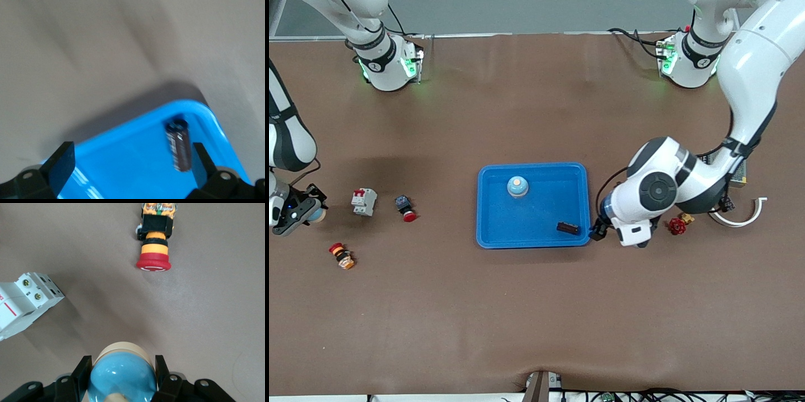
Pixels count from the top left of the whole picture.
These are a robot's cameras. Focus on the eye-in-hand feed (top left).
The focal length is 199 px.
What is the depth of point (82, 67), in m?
0.246
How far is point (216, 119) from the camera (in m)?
0.217
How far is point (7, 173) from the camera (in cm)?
32.8
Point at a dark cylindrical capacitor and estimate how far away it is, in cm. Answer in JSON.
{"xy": [179, 145], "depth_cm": 24.0}
